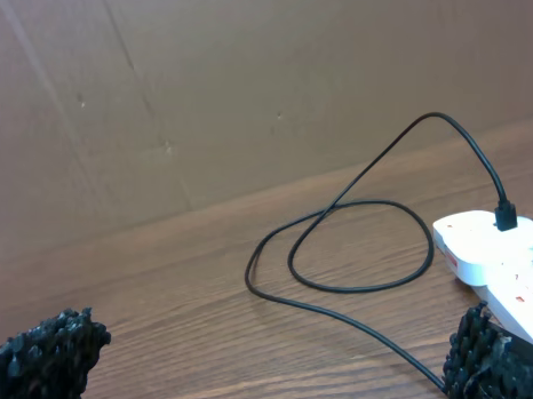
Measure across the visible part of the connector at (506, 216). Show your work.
True size ≈ 2.3 cm
Opposite edges: (506, 201), (506, 230)
Size in the image = 230 − 201 = 29 px
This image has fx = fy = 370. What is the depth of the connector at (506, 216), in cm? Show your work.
Depth = focal length × true size ÷ size in the image = 370 × 2.3 ÷ 29 = 29.3 cm
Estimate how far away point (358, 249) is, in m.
0.423
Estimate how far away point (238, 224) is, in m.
0.557
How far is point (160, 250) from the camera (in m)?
0.554
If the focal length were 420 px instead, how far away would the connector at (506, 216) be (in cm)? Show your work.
Depth = focal length × true size ÷ size in the image = 420 × 2.3 ÷ 29 = 33.3 cm
